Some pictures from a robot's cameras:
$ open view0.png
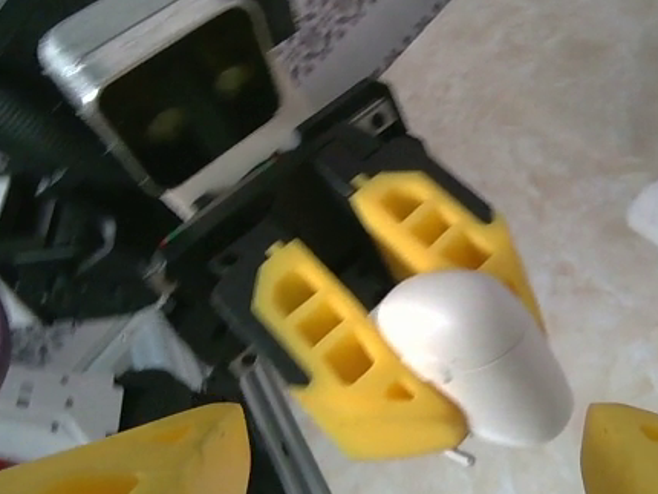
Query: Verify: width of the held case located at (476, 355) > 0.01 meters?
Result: Yes
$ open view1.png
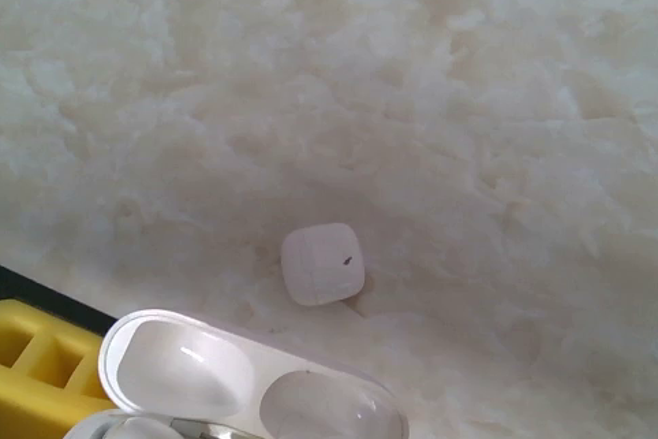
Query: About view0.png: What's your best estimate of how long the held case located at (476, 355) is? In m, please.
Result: Approximately 0.048 meters
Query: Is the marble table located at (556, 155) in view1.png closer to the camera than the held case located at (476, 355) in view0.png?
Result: No
